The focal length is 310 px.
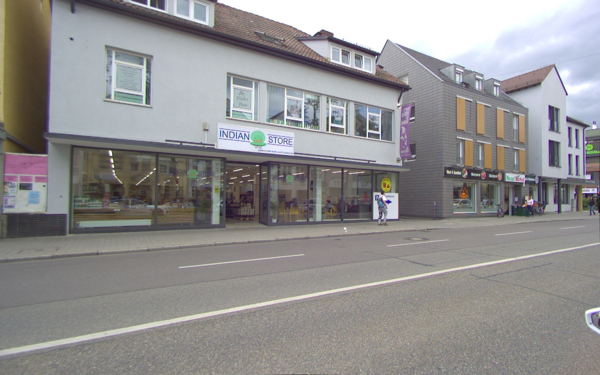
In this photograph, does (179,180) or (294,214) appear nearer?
(294,214)

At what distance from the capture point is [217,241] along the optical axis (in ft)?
32.0

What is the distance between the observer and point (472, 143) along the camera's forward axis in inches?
896

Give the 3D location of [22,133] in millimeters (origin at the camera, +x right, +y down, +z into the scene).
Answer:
(-10792, -2095, 11861)

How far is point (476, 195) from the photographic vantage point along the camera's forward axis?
75.1 feet

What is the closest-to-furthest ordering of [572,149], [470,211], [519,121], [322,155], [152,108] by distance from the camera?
[152,108], [322,155], [470,211], [519,121], [572,149]

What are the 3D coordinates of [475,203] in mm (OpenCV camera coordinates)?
(12880, 1007, 22861)

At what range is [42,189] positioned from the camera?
1023cm

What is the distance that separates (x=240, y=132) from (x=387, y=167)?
9516 millimetres

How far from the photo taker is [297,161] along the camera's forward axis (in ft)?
50.6

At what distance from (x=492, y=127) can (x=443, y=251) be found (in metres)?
20.7

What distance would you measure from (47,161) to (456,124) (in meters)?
22.7

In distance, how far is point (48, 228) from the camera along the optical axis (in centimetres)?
1023

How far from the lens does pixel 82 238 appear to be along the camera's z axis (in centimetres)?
965

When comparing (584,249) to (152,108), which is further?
(152,108)

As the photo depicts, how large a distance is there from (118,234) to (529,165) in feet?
109

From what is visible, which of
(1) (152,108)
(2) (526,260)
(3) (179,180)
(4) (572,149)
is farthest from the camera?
(4) (572,149)

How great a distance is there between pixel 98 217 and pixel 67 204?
126 cm

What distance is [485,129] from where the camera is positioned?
23661 mm

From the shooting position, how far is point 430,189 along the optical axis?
70.4ft

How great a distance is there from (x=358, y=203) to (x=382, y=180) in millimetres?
2030

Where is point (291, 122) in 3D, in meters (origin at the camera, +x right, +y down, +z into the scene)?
(-0.53, -3.21, 15.37)

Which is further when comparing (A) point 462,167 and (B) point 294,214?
(A) point 462,167
